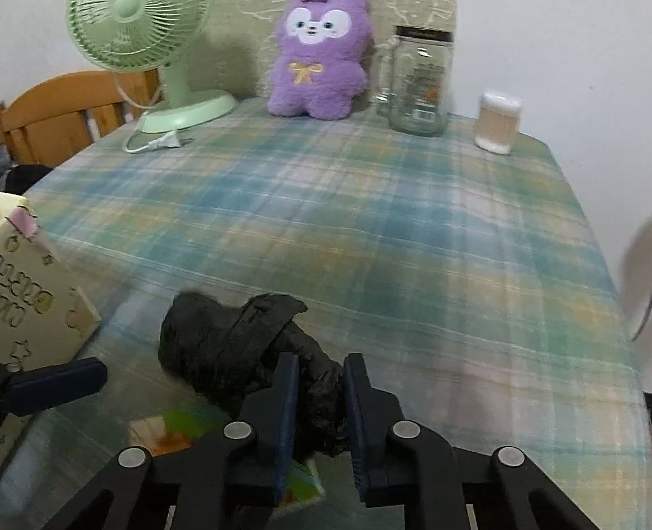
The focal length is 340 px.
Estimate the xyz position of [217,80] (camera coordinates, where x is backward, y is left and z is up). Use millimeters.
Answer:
(-547, 198, 345)

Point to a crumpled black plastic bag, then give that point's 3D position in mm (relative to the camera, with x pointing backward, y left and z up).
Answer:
[233,346], at (-123, 35, -31)

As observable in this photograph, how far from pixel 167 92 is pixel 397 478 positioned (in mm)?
587

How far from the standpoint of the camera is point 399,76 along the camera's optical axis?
369mm

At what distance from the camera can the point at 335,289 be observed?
0.207 metres

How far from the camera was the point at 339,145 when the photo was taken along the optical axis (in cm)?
37.1

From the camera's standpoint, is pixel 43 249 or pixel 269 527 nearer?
pixel 269 527

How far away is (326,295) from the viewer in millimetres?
204

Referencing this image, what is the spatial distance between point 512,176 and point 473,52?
0.225 m

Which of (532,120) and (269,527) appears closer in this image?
(269,527)

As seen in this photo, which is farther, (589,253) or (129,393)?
(589,253)

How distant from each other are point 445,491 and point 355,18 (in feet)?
1.621

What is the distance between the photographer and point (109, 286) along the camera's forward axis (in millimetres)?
210

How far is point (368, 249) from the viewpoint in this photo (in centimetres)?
23.5

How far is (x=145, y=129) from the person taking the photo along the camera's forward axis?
1.498 ft

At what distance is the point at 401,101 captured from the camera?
387 millimetres

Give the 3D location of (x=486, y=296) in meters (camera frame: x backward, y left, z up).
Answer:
(-0.201, -0.102, -0.019)

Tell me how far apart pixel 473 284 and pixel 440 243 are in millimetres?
43
